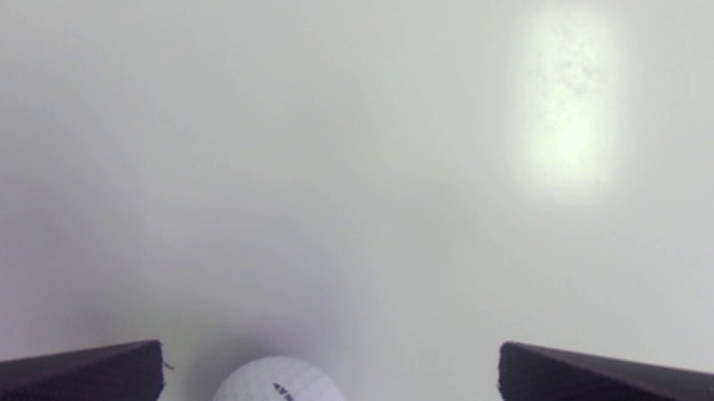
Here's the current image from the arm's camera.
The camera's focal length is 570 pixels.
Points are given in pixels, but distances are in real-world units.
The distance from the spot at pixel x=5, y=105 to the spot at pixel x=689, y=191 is 24.5 centimeters.
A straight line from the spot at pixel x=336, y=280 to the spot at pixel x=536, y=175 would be 7.3 centimeters long.
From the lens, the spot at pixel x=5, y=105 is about 16.8 centimeters away.
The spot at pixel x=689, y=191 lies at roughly 18.1 centimeters from the camera.
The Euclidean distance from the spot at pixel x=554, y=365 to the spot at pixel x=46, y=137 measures 16.7 centimeters.
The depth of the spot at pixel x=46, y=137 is 17.0 centimeters.
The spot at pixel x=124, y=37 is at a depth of 16.7 centimeters.
